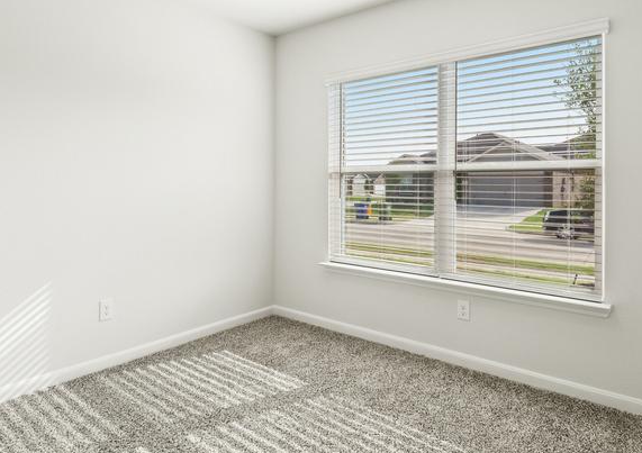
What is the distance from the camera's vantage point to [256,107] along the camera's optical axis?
149 inches

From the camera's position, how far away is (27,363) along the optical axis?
2.59 m

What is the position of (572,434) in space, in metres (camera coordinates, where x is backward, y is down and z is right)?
(-2.31, 0.92, 1.12)

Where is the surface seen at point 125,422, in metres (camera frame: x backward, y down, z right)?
(-2.33, 0.91, -0.92)

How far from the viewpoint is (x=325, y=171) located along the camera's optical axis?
3.66 m

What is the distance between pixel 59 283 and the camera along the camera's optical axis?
2.69m

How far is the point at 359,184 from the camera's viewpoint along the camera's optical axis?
3562mm

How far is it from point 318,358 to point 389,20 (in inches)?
89.8

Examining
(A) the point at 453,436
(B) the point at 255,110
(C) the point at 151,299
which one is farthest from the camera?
(B) the point at 255,110

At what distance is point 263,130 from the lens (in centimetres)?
386

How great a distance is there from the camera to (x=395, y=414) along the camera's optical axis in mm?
2480

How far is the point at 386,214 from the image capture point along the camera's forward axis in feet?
11.2

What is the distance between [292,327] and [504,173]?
1907 millimetres

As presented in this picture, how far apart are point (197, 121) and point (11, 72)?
1.20 metres

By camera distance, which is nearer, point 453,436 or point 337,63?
point 453,436

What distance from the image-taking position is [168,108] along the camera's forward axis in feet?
10.3

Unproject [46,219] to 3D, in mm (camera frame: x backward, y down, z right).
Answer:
(-2607, -42, -1510)

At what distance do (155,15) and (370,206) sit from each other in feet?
6.38

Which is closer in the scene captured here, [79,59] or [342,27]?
[79,59]

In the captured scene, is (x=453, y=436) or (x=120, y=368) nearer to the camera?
(x=453, y=436)

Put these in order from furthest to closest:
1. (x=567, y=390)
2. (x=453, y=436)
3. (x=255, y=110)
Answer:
(x=255, y=110) → (x=567, y=390) → (x=453, y=436)

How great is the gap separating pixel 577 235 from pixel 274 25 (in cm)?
253

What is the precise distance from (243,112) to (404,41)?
1317 mm
